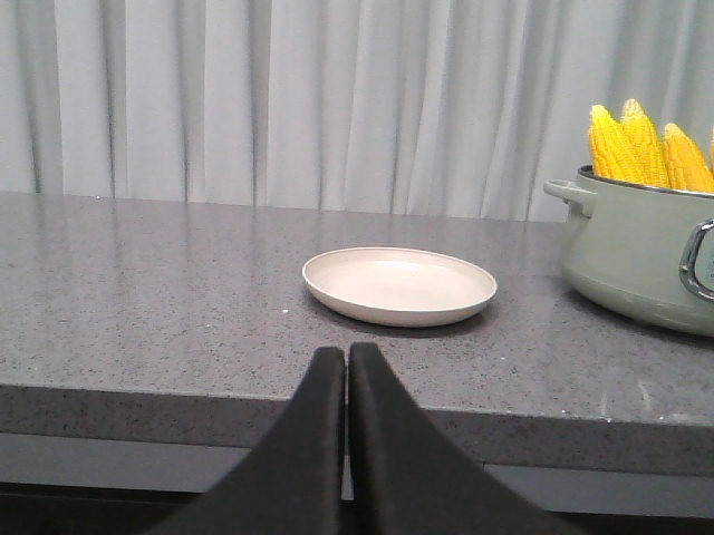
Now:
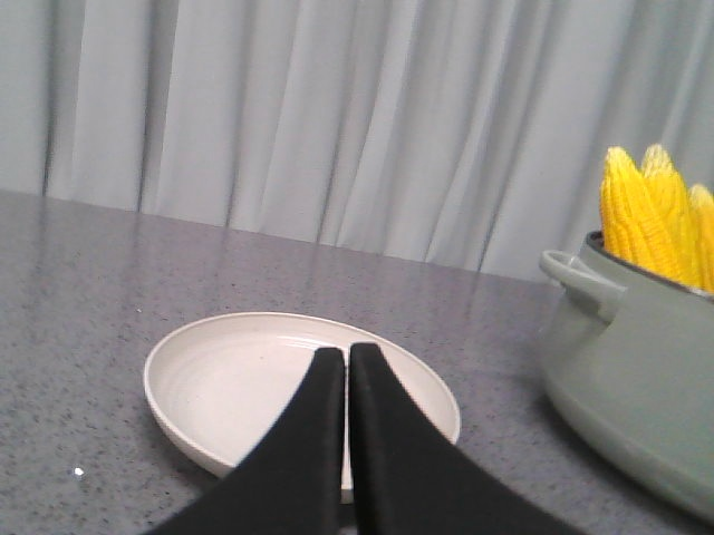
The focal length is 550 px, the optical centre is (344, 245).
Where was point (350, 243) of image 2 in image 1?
[417, 210]
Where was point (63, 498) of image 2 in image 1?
[280, 330]
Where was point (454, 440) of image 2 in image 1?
[490, 298]
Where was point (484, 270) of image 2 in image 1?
[529, 219]
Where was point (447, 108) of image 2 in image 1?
[481, 93]
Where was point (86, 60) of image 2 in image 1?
[208, 100]
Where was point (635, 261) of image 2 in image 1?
[611, 178]
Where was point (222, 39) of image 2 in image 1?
[302, 69]
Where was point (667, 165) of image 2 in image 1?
[638, 112]
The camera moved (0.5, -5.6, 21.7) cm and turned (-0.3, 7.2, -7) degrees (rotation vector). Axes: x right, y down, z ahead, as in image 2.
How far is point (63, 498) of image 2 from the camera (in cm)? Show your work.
Same point in image 1: (280, 330)
Lens distortion: small
Without the rotation = (280, 330) rotated by (0.3, -7.2, 7) degrees = (199, 316)
Shift in y = 316 - 498 = -182 px
Pixels from centre = 316 - 245 = 71 px
Depth = (focal length * move down - pixels from centre * move ahead) / shift = (550 * (-5.6) - 71 * 21.7) / (-182) = (-3080 - 1540.7) / (-182) = -4620.7 / (-182) = 25.4 cm
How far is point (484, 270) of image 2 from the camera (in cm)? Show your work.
Same point in image 1: (529, 219)
Lens distortion: small
Without the rotation = (529, 219) rotated by (0.3, -7.2, 7) degrees = (457, 235)
Shift in y = 235 - 270 = -35 px
Pixels from centre = 235 - 245 = -10 px
Depth = (focal length * move down - pixels from centre * move ahead) / shift = (550 * (-5.6) - (-10) * 21.7) / (-35) = (-3080 - (-217)) / (-35) = -2863 / (-35) = 81.8 cm
